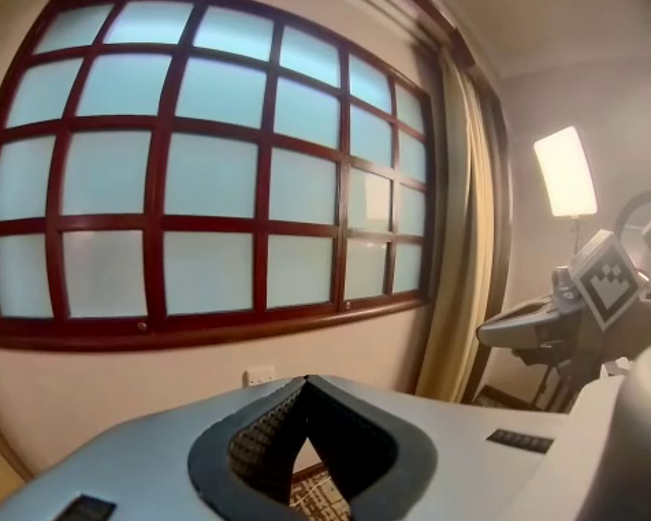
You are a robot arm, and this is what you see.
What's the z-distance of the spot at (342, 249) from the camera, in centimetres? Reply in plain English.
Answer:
The camera depth at the spot at (342, 249) is 73.4 centimeters.
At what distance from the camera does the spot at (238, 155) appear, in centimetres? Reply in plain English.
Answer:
Seen from the camera, the spot at (238, 155) lies at a depth of 51.0 centimeters.
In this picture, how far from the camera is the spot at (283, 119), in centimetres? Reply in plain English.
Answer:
The camera sees the spot at (283, 119) at a depth of 56.6 centimeters.
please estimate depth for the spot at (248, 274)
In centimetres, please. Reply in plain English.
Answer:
Relative to the camera, the spot at (248, 274) sits at a depth of 55.9 centimeters.
